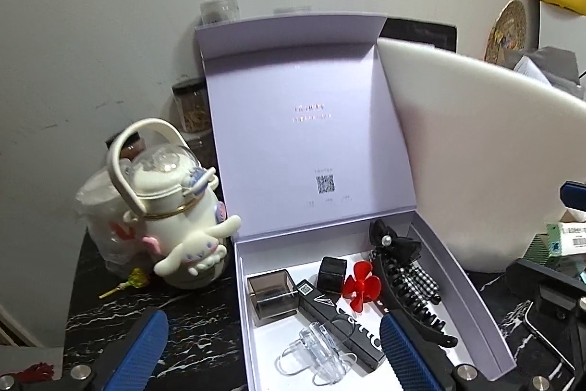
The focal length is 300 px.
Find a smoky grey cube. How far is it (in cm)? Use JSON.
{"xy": [273, 298], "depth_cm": 28.6}
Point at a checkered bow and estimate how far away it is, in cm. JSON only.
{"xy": [406, 274], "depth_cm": 30.5}
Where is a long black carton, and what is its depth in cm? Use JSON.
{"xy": [339, 322], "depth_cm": 26.4}
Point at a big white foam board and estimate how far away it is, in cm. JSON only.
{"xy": [488, 154], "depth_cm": 23.9}
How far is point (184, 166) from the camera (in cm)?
27.2
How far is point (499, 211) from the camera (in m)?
0.265
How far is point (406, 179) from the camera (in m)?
0.326
